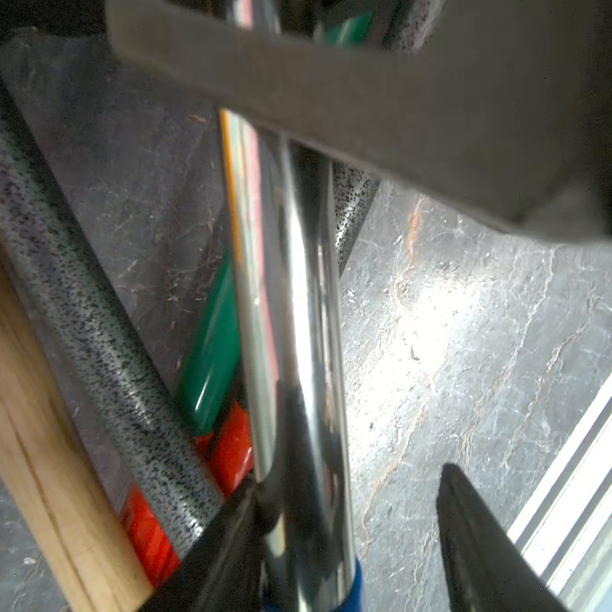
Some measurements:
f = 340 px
1. In the picture from the camera on the wrist, what's the up/down difference between the wooden handle at (10, 391) and the gripper's direction line?
up: 0.7 centimeters
2. What's the sideways correction so the jaws line up with the wooden handle at (10, 391)?
left: 12.0 centimeters
3. Along the direction of approach, how far does the wooden handle at (10, 391) lie ahead of the tips?
around 3.1 centimeters
